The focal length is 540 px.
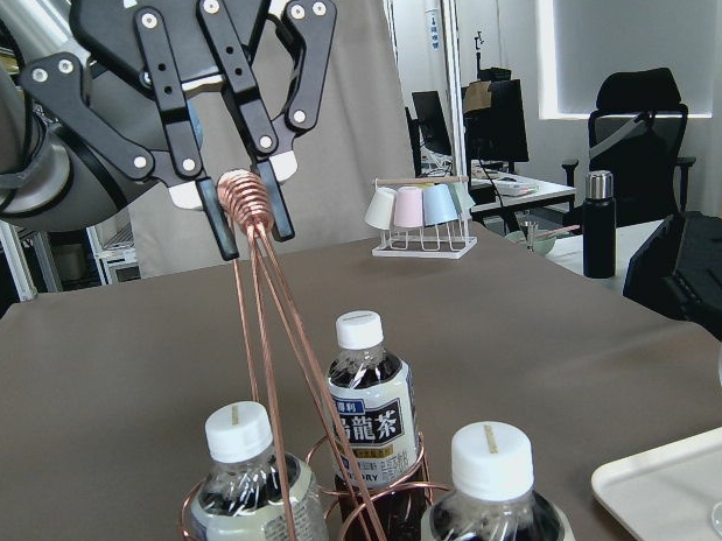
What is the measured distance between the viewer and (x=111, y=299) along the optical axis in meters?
1.26

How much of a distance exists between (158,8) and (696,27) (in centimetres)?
359.4

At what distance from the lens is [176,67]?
236 mm

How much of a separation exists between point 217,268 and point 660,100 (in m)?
2.75

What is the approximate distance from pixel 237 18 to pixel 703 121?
137.00 inches

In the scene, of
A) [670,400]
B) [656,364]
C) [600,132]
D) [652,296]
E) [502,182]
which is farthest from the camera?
[600,132]

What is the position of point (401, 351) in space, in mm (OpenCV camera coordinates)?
(61, 122, 810)

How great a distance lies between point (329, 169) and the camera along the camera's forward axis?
2.03 m

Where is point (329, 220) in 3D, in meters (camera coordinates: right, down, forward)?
(-0.122, -0.192, 2.079)

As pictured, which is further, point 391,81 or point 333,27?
point 391,81

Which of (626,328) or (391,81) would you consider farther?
(391,81)

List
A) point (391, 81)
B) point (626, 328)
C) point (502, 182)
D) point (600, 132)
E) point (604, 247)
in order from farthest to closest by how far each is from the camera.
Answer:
point (600, 132)
point (502, 182)
point (391, 81)
point (604, 247)
point (626, 328)

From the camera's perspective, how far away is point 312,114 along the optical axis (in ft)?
0.79

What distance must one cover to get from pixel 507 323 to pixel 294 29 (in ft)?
2.28

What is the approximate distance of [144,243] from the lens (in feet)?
6.45

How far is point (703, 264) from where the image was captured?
0.87 m

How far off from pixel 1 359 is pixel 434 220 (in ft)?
2.94

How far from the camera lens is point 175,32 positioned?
0.770 feet

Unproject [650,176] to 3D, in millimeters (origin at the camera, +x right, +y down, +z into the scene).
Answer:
(1624, -528, 3021)

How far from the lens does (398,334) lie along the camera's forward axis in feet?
2.85

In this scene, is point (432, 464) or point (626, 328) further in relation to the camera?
point (626, 328)

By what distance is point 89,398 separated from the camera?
0.80 meters

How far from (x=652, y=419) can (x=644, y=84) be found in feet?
9.79
